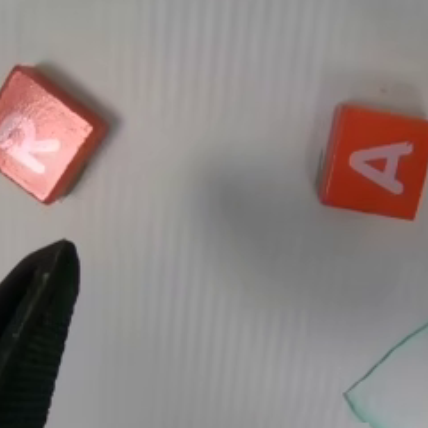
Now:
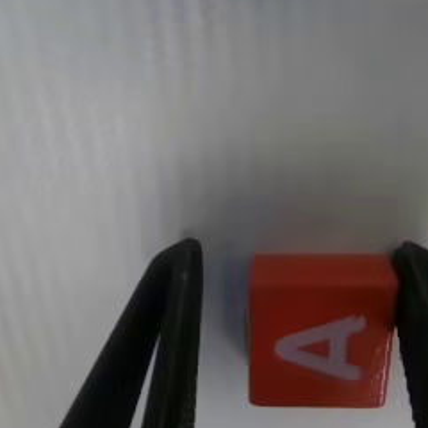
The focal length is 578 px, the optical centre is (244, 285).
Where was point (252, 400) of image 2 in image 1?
[321, 200]
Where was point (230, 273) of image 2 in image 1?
[318, 117]
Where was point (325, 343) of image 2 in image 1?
[383, 160]
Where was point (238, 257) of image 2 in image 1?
[325, 106]
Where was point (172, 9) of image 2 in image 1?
out of view
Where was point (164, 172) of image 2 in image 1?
[290, 34]
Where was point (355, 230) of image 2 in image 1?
[408, 99]
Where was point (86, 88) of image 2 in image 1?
out of view
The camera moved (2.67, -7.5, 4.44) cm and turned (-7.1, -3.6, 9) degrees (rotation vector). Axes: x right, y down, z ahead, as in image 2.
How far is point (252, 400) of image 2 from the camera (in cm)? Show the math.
Match in image 1: (321, 200)
Lens distortion: small
With the camera's turn undone = (321, 200) rotated by (7.1, 3.6, -9) degrees = (340, 110)
Shift in y = 110 − 400 = -290 px
Pixels from centre = 110 − 285 = -175 px
Depth = (focal length × move down − pixels from centre × move ahead) ÷ shift = (578 × (-7.5) − (-175) × 4.44) ÷ (-290) = (-4335 − (-777)) ÷ (-290) = -3558 ÷ (-290) = 12.3 cm
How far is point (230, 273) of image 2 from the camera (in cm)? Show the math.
Match in image 1: (318, 117)
Lens distortion: small
With the camera's turn undone = (318, 117) rotated by (7.1, 3.6, -9) degrees = (325, 21)
Shift in y = 21 − 273 = -252 px
Pixels from centre = 21 − 285 = -264 px
Depth = (focal length × move down − pixels from centre × move ahead) ÷ shift = (578 × (-7.5) − (-264) × 4.44) ÷ (-252) = (-4335 − (-1172.16)) ÷ (-252) = -3162.84 ÷ (-252) = 12.6 cm
